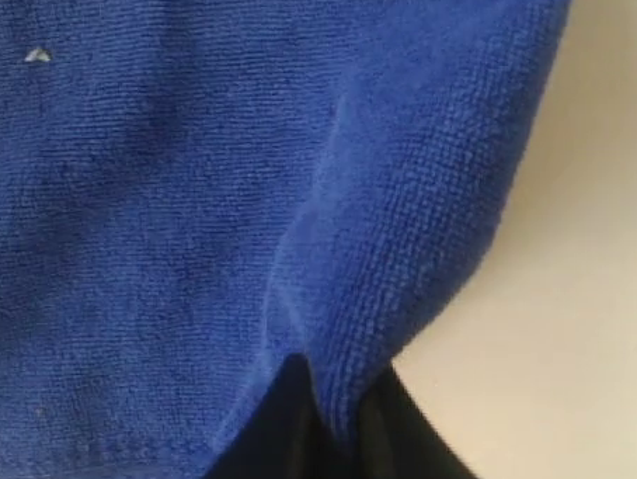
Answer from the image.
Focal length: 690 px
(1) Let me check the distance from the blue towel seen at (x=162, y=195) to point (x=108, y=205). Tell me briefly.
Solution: Best guess: 0.5 inches.
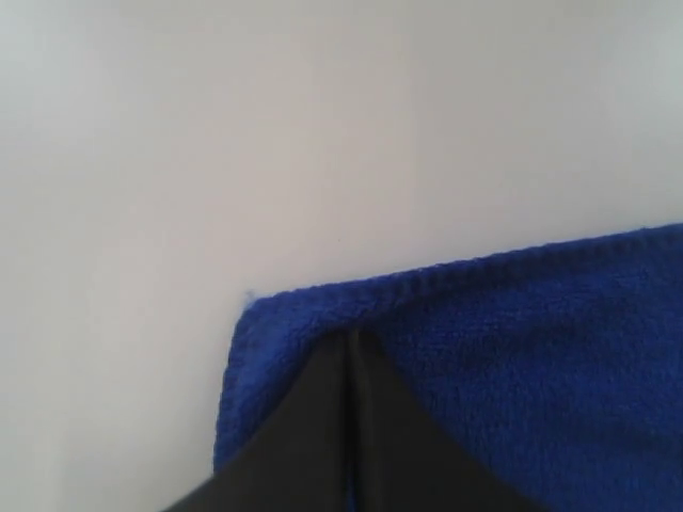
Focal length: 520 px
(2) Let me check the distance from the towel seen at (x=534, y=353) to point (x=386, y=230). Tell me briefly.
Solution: Best guess: 1.8 inches.
